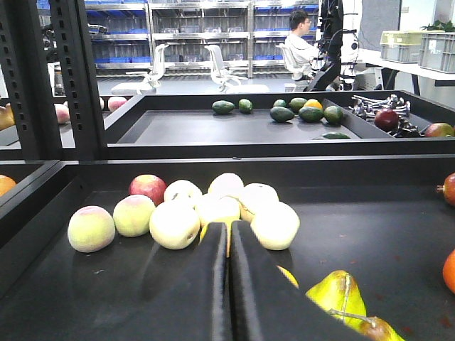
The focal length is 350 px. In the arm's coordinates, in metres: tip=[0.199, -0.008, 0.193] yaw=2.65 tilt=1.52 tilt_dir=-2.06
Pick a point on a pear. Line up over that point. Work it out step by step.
Pear: pixel (337, 293)
Where the gripper would land: below the image
Offset right in the image: about 0.134 m
Offset up in the image: about 0.207 m
Image right, in the arm's axes = (cos(yaw), sin(yaw)) = (cos(2.65), sin(2.65)) = (-0.882, 0.472)
Image up, in the arm's axes = (-sin(yaw), cos(yaw)) = (-0.472, -0.882)
Move = offset right * image right + offset up * image up = 0.134 * (-0.882, 0.472) + 0.207 * (-0.472, -0.882) = (-0.216, -0.119) m
New position = tip + move = (0.199, -0.008) + (-0.216, -0.119) = (-0.017, -0.127) m
Distance to move = sqrt((-0.216)^2 + (-0.119)^2) = 0.247 m
Already lined up (within 0.02 m)? 0.247 >= 0.02, so no
